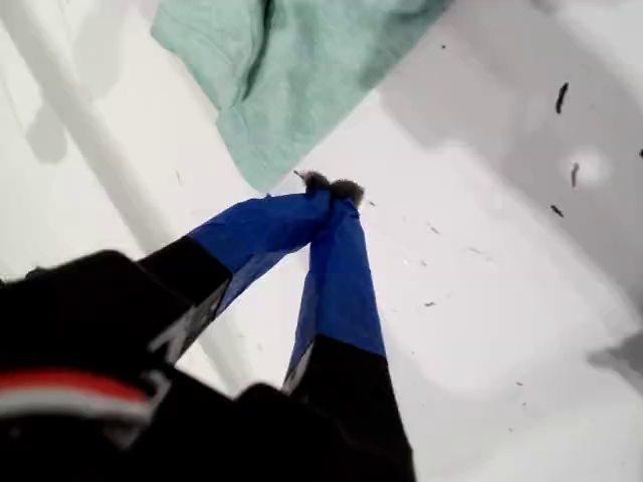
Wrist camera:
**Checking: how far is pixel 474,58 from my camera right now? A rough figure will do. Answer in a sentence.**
From where the picture was taken, pixel 474,58 is about 20 cm away.

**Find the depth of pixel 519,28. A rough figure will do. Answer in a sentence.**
Pixel 519,28 is at a depth of 19 cm.

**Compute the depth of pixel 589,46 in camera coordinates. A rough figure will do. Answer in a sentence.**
Along the camera's viewing axis, pixel 589,46 is 18 cm out.

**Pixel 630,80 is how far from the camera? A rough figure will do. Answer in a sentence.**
Along the camera's viewing axis, pixel 630,80 is 17 cm out.

